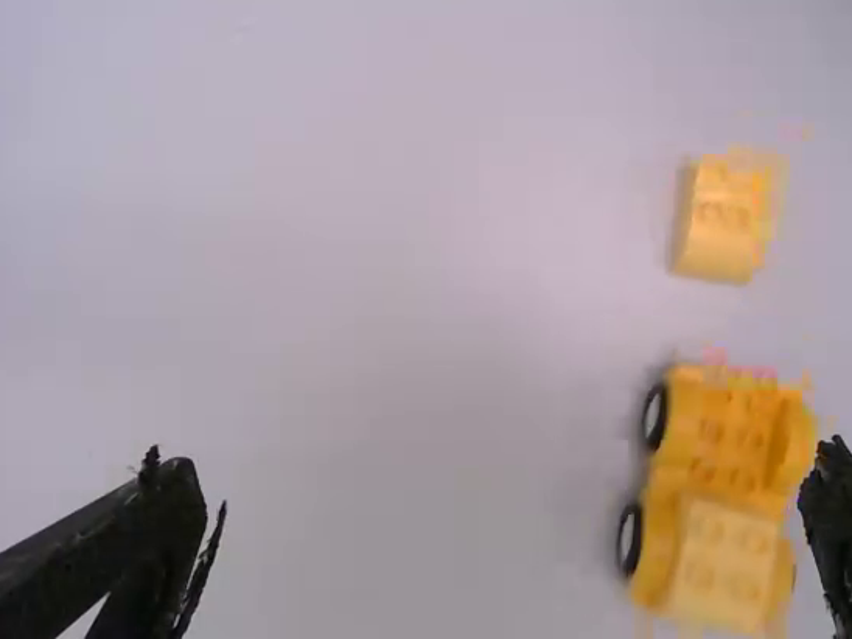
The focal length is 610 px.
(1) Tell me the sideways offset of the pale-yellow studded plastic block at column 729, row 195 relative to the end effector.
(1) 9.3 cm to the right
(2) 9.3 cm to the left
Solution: 1
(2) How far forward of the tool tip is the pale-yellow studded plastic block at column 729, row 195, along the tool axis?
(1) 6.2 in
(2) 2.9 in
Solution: 1
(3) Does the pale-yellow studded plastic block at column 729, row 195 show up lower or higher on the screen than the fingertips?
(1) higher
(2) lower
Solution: 1
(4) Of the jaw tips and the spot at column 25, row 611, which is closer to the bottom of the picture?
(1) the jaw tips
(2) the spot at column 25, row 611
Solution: 2
